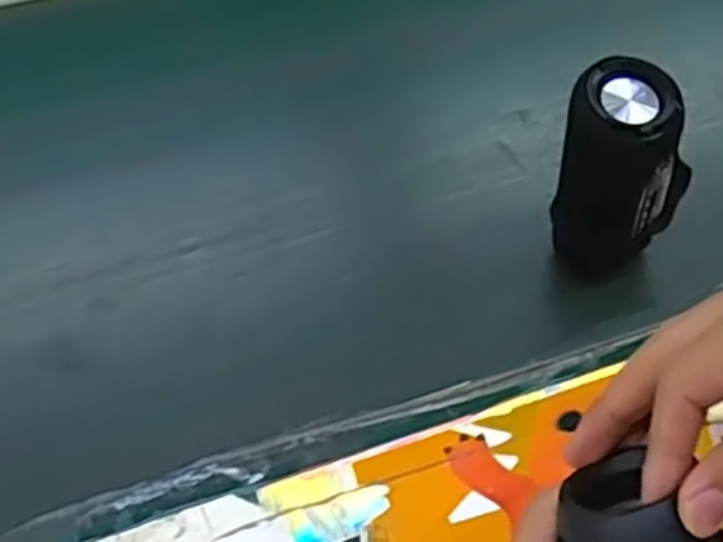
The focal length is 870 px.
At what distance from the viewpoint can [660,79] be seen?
470 mm

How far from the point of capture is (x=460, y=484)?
482 mm

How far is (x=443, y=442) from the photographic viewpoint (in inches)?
19.63

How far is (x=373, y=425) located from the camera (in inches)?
20.22

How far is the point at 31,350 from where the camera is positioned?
60.7cm

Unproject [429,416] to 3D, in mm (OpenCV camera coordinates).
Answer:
(42, 85, 509)

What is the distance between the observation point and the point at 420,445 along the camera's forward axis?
0.499m

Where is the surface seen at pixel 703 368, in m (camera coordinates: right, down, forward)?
(0.118, 0.034, 0.281)

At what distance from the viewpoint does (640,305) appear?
1.916ft

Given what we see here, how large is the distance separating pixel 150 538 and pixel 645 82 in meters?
0.367

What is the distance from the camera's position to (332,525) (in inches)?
18.95

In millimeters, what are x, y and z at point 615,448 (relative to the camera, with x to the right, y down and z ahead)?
(104, 73, 338)

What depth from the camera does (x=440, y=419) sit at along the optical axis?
507 millimetres

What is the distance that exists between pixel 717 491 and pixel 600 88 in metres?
0.267
